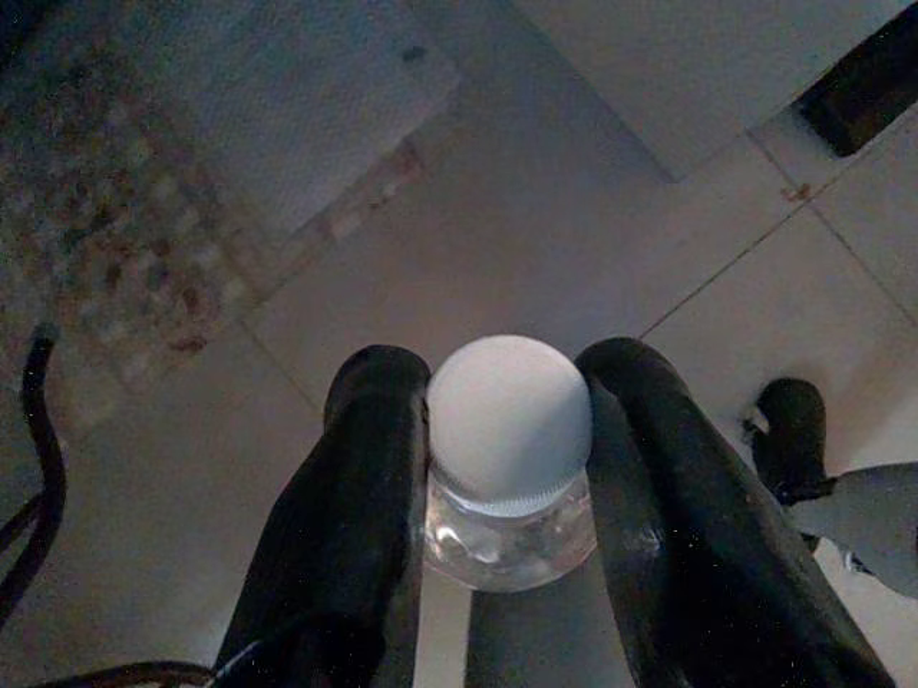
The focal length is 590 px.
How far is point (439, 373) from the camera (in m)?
0.089
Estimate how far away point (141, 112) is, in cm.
69.7
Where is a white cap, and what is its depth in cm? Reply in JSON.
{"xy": [508, 400], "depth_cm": 8.7}
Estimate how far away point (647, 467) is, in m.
0.068
